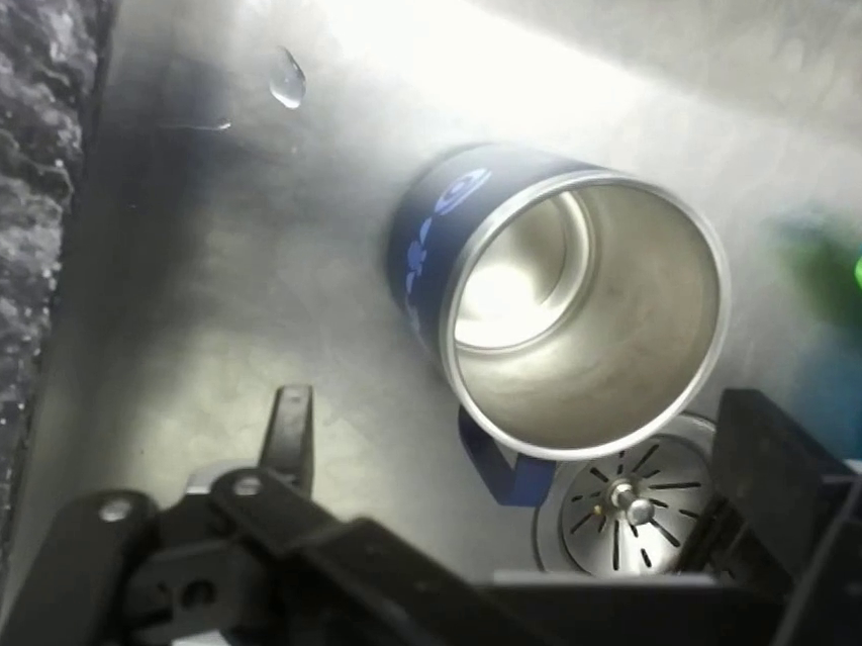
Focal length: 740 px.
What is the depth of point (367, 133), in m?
0.282
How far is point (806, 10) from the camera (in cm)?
29.0
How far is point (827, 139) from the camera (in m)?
0.309
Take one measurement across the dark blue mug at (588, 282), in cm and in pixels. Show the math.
Actual size ≈ 8.4 cm
Edge pixels: (435, 359), (706, 224)
Size in the image = √((706 - 435)² + (359 - 224)²) = 303 px
